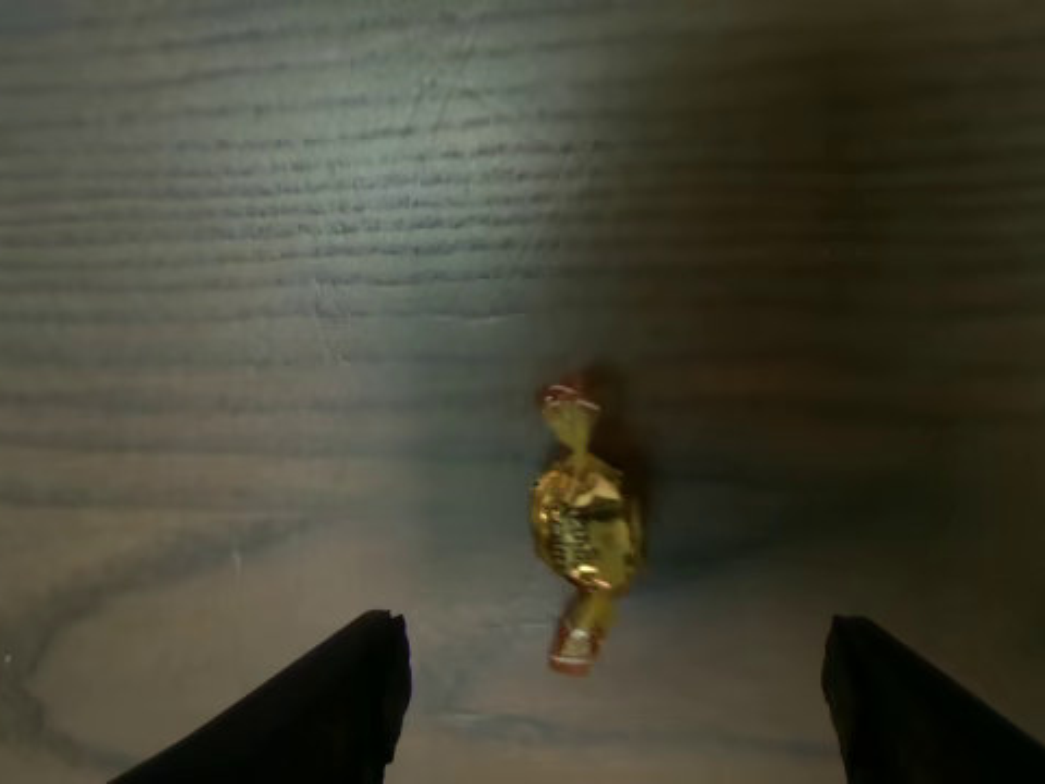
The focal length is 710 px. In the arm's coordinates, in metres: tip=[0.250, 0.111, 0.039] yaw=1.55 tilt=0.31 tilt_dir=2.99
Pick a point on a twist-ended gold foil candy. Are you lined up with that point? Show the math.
Twist-ended gold foil candy: pixel (588, 525)
Going straight down, the gripper lands at: (639, 486)
Offset right in the picture ≈ -0.010 m
Offset up in the picture ≈ -0.005 m
Picture right, in the arm's axes = (cos(yaw), sin(yaw)) = (cos(1.55), sin(1.55)) = (0.021, 1.000)
Picture up, in the arm's axes = (-sin(yaw), cos(yaw)) = (-1.000, 0.021)
Move = offset right × picture right + offset up × picture up = -0.010 × (0.021, 1.000) + (-0.005) × (-1.000, 0.021) = (0.005, -0.010) m
Goal = tip + move = (0.250, 0.111) + (0.005, -0.010) = (0.255, 0.101) m
Length of the move = √(0.005² + (-0.010)²) = 0.011 m
Lined up (within 0.02 m)? 0.011 < 0.02, so yes
